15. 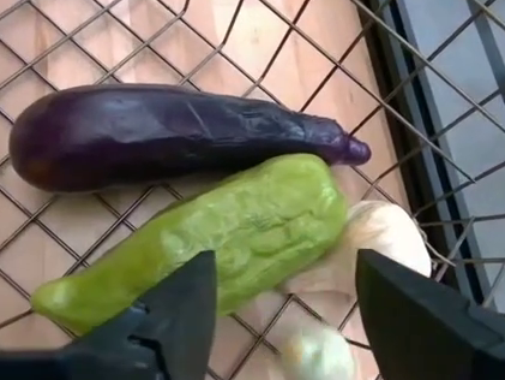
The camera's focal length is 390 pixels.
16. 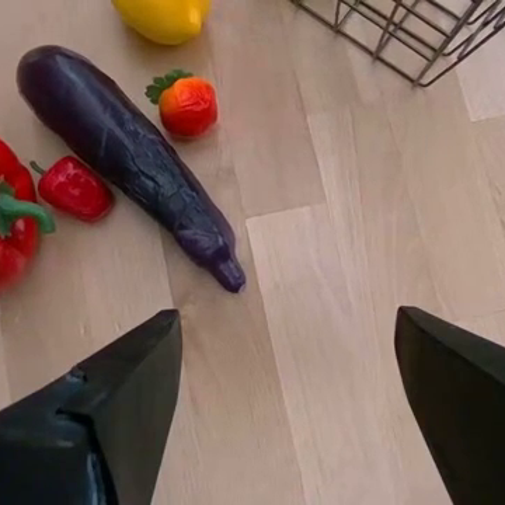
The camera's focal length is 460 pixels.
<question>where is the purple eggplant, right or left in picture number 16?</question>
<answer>left</answer>
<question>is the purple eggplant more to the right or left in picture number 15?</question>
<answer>left</answer>
